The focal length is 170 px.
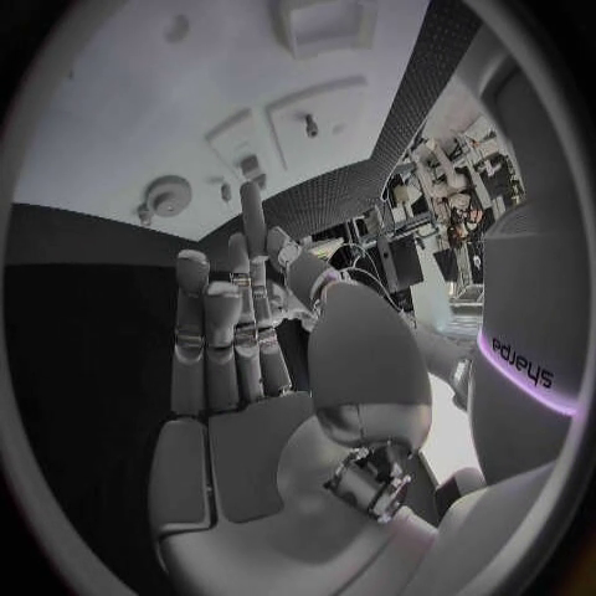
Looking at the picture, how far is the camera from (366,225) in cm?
175.7

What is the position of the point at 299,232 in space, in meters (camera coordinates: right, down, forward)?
(0.020, -0.179, 0.562)

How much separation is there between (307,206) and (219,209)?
0.715ft

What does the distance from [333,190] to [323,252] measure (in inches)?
43.98

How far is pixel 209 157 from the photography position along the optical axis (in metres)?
0.150

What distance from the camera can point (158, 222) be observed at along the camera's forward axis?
0.196 meters

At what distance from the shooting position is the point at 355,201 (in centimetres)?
44.5

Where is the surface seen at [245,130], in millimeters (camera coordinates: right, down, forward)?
(-52, -141, 138)

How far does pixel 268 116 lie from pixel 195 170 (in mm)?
100

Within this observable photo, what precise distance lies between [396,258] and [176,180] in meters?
1.253

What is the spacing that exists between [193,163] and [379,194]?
0.495 m

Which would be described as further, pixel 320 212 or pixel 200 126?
pixel 320 212

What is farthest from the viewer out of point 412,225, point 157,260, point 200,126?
point 412,225

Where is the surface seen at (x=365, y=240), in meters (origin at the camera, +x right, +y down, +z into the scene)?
(0.489, -0.310, 1.049)

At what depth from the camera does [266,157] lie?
188 millimetres

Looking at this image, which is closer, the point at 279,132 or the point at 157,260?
the point at 279,132

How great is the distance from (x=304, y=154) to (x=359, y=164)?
0.137 m

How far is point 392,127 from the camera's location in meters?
0.186

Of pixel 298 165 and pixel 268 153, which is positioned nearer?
pixel 268 153

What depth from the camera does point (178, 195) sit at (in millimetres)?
161

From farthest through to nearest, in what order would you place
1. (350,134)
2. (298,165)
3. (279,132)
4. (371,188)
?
(371,188) → (298,165) → (350,134) → (279,132)

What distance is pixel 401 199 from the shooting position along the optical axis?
1008mm

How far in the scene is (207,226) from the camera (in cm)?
28.9
